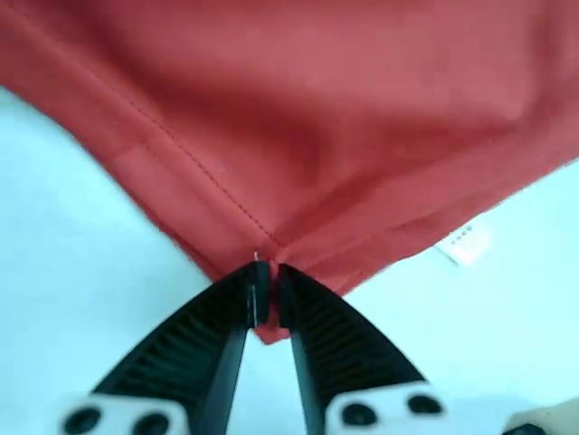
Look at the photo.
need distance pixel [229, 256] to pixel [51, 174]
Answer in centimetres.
about 6.2 cm
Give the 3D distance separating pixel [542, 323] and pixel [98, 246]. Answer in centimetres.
about 16.0 cm
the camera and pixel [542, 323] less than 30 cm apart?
yes
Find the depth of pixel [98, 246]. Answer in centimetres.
about 14.0 cm
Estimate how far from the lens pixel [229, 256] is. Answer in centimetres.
about 13.8 cm
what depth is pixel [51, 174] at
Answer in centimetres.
about 13.1 cm
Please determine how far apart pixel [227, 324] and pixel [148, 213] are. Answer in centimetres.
about 5.2 cm
